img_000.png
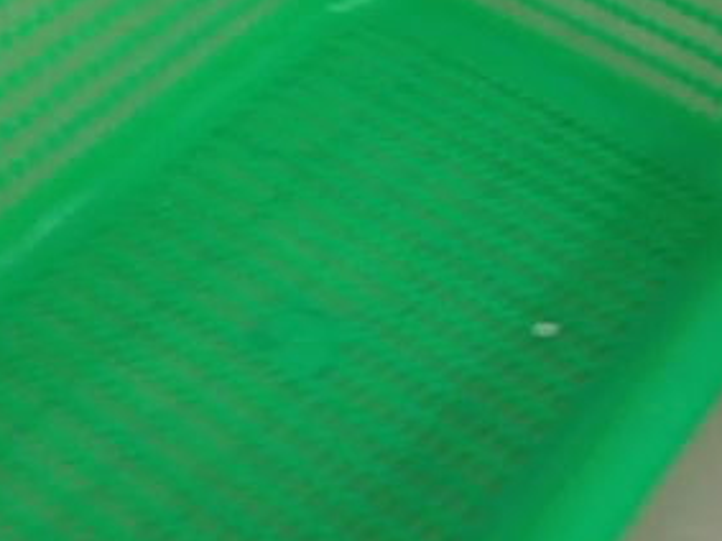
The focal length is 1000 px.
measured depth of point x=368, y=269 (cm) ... 34.4
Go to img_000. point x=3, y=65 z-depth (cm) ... 33.9
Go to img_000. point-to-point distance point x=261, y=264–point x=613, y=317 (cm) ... 12.0
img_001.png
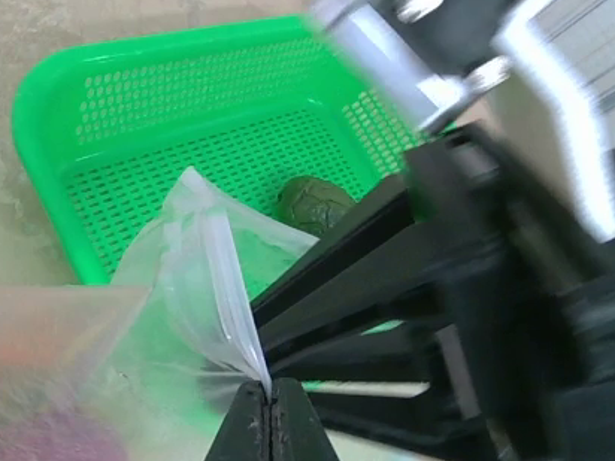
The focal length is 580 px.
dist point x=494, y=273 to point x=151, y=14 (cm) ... 49.8
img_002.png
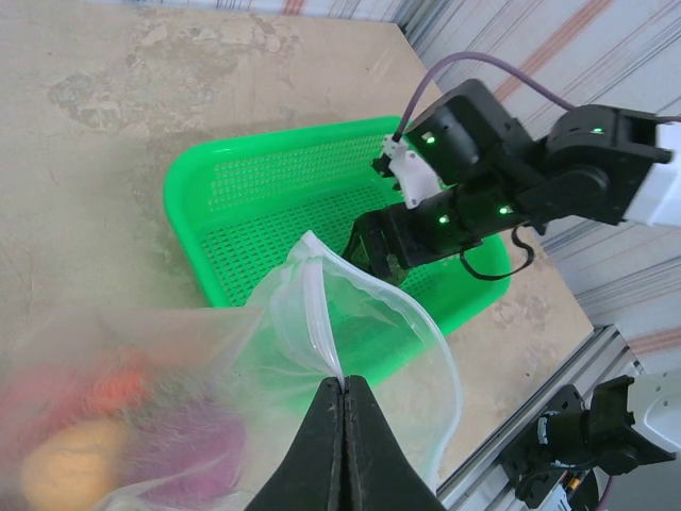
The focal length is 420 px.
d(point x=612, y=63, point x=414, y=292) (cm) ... 49.7
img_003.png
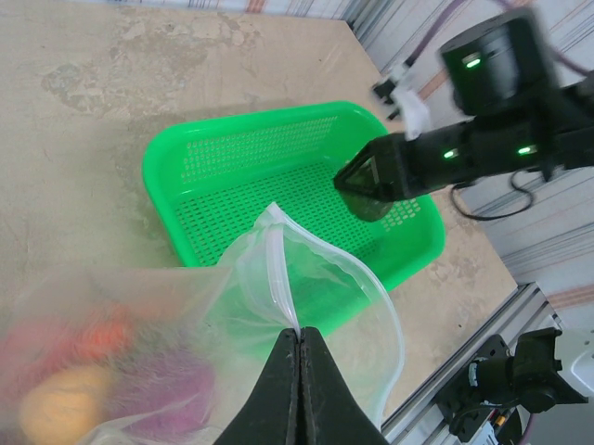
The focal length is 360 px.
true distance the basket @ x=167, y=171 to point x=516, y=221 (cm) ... 70.2
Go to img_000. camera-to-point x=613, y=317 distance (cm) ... 32.4
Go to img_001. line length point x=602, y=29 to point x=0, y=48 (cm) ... 67.8
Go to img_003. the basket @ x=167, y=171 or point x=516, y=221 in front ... basket @ x=167, y=171
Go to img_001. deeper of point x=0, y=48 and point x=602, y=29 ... point x=602, y=29
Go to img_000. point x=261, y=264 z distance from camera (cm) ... 34.9
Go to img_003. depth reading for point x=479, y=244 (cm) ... 71.9
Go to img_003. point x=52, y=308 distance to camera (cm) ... 33.1
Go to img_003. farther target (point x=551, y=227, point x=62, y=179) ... point x=551, y=227
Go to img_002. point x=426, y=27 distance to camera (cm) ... 87.0
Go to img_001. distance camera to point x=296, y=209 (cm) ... 48.2
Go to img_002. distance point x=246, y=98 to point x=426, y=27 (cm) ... 51.2
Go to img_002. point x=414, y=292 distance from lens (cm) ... 54.8
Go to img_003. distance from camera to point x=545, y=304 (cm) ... 73.5
